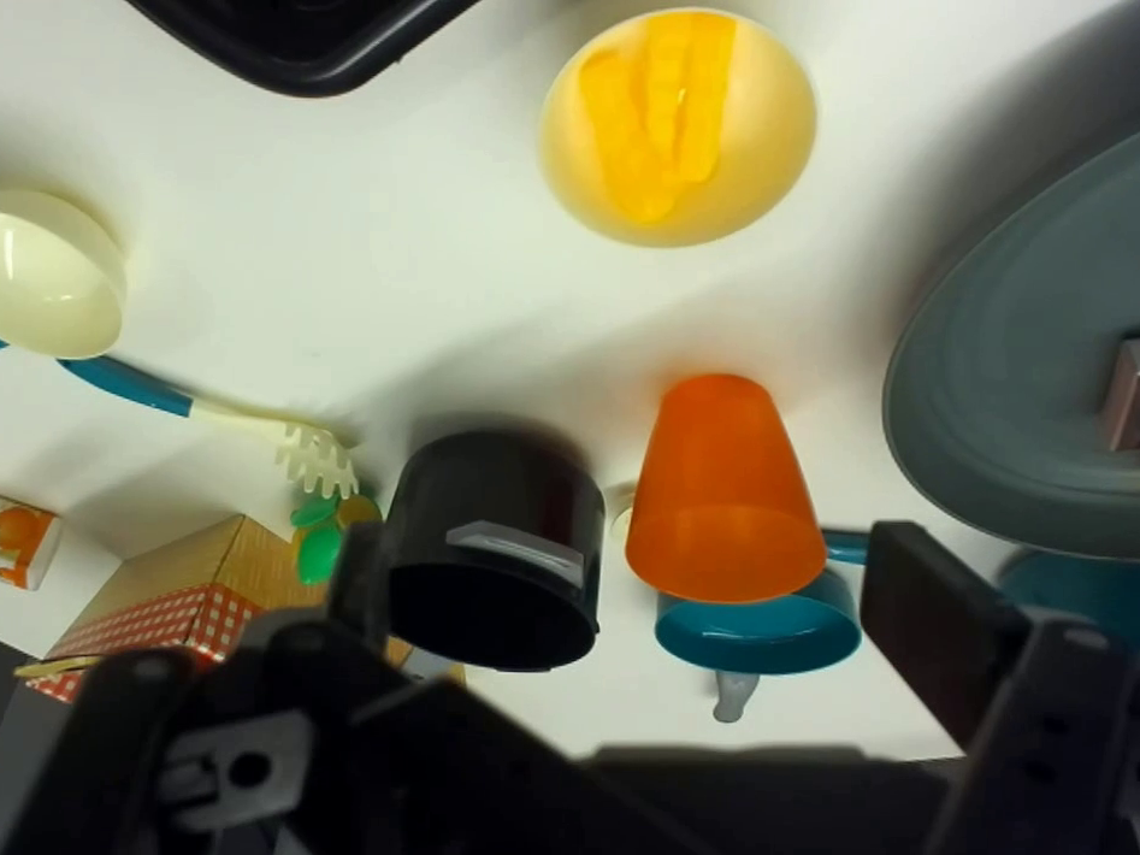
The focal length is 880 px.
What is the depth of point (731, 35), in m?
0.25
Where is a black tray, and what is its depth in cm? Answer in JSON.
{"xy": [305, 46], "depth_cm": 27.7}
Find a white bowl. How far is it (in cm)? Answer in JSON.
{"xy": [21, 257], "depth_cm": 38.5}
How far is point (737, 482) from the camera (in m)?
0.35
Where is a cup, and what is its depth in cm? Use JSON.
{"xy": [727, 546], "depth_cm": 38.9}
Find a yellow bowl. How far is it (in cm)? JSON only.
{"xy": [769, 100], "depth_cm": 26.9}
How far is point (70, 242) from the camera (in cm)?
35.9
